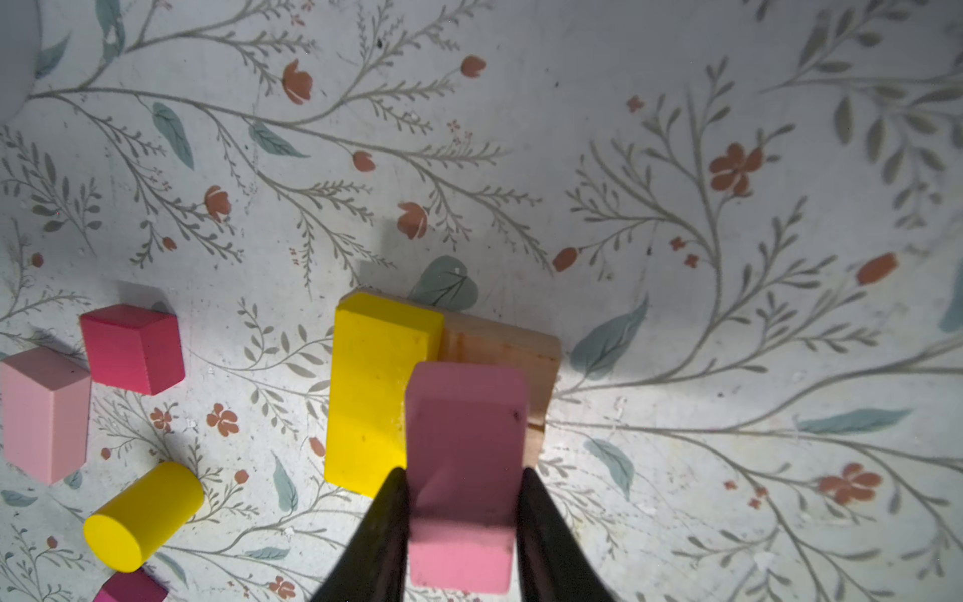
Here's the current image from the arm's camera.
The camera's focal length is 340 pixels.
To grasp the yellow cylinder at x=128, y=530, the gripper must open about 2.8 centimeters.
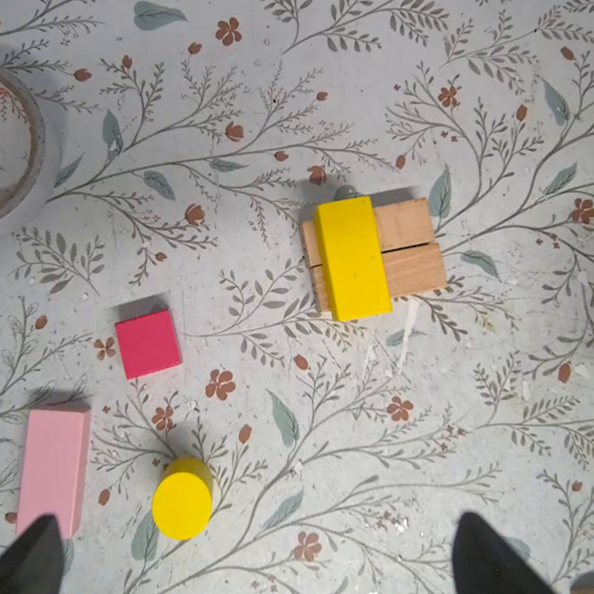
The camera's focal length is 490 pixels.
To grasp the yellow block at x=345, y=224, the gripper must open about 3.2 centimeters.
